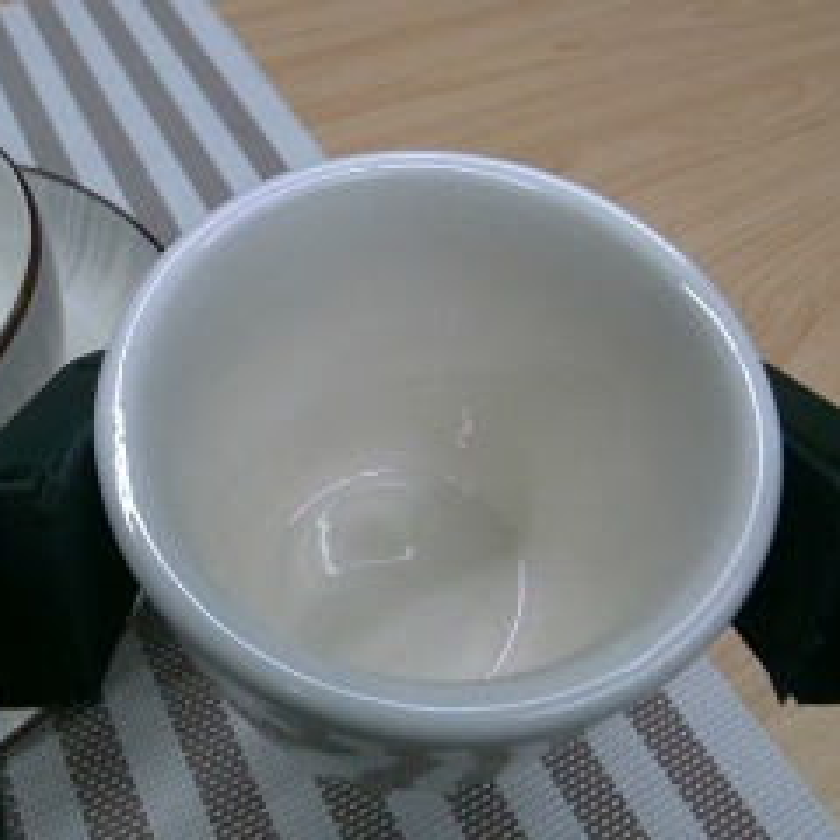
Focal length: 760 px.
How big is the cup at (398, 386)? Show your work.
Physical span ≈ 6.8 cm
Opposite edges: (272, 184), (604, 715)
Span in pixels = √((604 - 272)² + (715 - 184)²) = 626 px
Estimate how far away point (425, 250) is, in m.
0.100
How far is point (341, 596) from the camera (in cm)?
11.7
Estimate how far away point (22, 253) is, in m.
0.157
